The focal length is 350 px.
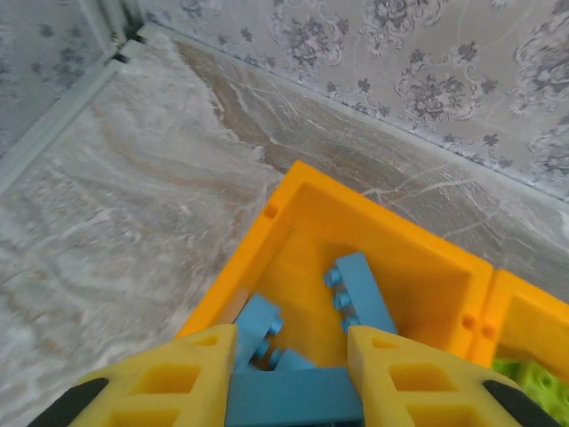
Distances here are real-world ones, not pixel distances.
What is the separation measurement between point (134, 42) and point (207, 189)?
0.191 meters

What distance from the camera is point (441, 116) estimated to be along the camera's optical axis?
11.57 inches

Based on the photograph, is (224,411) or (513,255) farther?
(513,255)

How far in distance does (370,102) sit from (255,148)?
0.378 feet

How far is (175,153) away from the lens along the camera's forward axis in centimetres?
28.0

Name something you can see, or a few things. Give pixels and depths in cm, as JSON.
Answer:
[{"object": "blue brick", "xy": [294, 398], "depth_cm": 7.3}]

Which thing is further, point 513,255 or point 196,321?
point 513,255

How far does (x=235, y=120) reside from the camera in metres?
0.297

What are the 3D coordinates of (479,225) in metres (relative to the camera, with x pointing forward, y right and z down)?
(0.277, 0.152, 0.009)

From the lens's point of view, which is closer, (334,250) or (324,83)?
(334,250)

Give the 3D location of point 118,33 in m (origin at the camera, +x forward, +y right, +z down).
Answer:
(0.349, -0.172, -0.183)

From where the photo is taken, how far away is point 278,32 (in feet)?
0.971

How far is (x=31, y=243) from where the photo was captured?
243mm

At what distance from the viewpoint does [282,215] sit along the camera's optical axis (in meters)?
0.186

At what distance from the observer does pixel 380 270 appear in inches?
9.01

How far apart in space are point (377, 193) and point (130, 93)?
0.742 ft

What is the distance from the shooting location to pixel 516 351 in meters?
0.222

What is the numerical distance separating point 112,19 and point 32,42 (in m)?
0.077
